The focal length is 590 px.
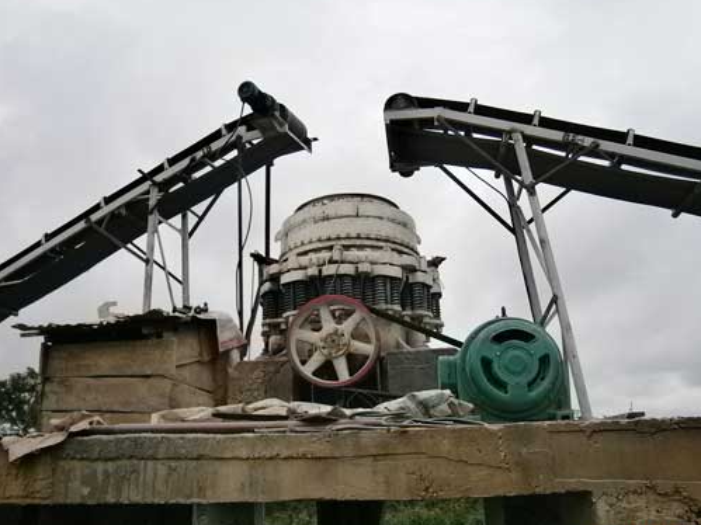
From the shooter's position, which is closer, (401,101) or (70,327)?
(70,327)

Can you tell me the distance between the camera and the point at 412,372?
282 inches

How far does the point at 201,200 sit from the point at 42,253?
2992 millimetres

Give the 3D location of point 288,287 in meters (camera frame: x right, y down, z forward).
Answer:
(-0.88, 0.35, 8.35)

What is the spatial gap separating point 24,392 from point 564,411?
21912 mm

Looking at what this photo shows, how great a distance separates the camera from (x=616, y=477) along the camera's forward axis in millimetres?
3501

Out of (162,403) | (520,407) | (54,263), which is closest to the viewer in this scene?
(520,407)

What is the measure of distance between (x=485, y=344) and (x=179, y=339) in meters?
3.17

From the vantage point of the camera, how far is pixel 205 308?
6688mm

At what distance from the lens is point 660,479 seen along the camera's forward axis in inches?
136

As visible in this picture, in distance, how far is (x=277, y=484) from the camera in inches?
142

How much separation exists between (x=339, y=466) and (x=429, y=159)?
6497 mm

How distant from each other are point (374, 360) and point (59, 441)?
376 centimetres

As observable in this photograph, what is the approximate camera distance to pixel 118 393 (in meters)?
5.86

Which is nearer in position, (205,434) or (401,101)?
(205,434)

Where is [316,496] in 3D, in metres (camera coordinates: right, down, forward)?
(-0.21, 1.42, 3.55)

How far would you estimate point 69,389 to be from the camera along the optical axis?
6.00 metres

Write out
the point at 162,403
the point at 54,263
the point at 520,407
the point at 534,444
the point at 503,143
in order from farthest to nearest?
1. the point at 54,263
2. the point at 503,143
3. the point at 162,403
4. the point at 520,407
5. the point at 534,444

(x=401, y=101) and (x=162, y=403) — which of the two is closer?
(x=162, y=403)

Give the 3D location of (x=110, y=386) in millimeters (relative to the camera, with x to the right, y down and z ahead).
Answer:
(-2447, 1266, 5909)

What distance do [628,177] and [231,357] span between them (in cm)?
587

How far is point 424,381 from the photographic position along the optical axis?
7.08 meters

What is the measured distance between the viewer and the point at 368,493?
354cm
